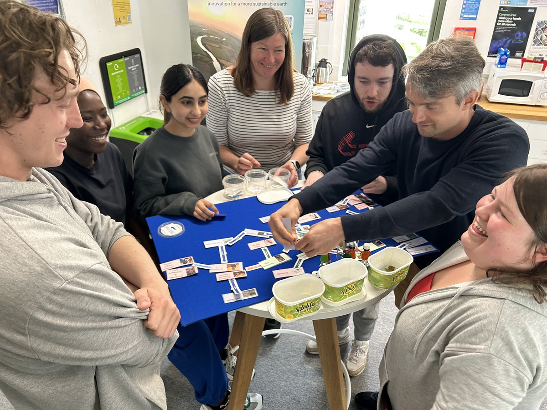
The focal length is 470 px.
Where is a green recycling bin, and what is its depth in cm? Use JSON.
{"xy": [133, 136], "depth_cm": 299.7}
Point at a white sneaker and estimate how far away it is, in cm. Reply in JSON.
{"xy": [341, 341], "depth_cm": 214.3}
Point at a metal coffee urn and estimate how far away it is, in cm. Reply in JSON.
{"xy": [308, 57], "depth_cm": 334.1}
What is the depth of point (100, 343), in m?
1.122
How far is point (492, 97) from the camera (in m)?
3.117
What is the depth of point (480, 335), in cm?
109.6
